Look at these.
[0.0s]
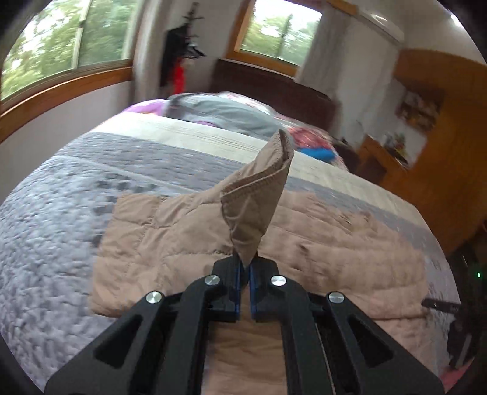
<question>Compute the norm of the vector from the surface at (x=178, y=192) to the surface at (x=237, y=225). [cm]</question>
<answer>26.9 cm</answer>
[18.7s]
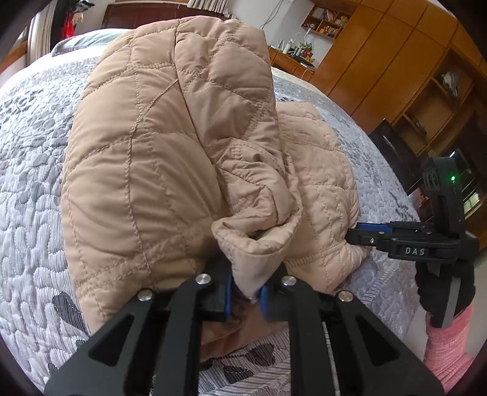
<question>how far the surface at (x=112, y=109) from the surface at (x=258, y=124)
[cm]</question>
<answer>9.7 cm</answer>
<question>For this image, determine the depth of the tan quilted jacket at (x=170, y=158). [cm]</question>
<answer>8.9 cm</answer>
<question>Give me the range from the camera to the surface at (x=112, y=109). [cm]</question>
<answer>7.6 cm</answer>
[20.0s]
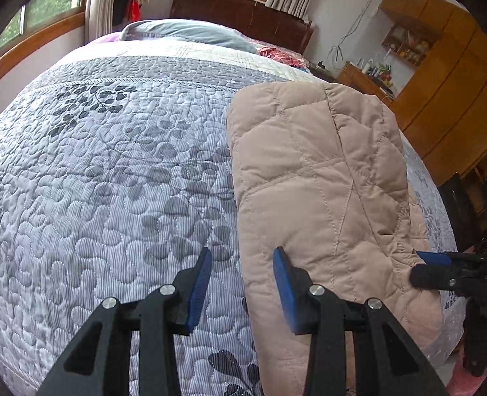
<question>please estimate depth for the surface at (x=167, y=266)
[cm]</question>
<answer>15.4 cm</answer>
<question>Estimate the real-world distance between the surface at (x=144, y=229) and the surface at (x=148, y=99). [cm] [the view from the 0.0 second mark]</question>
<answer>178.1 cm</answer>
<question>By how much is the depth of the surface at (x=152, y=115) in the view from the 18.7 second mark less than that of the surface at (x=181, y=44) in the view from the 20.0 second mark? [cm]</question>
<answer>38.0 cm</answer>
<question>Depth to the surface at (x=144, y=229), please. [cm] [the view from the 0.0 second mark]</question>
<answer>25.4 cm</answer>
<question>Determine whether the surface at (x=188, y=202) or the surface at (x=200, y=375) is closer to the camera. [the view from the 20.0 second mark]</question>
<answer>The surface at (x=200, y=375)</answer>
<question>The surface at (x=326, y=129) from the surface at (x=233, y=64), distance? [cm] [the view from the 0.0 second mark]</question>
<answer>157.9 cm</answer>
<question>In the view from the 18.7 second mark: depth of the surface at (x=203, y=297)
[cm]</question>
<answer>7.1 cm</answer>
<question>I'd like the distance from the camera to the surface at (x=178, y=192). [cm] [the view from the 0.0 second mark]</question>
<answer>33.6 cm</answer>
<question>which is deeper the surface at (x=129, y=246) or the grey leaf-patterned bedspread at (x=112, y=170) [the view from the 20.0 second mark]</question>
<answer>The grey leaf-patterned bedspread at (x=112, y=170)</answer>
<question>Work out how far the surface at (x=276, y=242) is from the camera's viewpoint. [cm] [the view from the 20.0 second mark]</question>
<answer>13.3 cm</answer>
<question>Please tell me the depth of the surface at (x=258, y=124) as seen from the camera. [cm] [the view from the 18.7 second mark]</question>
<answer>12.5 cm</answer>
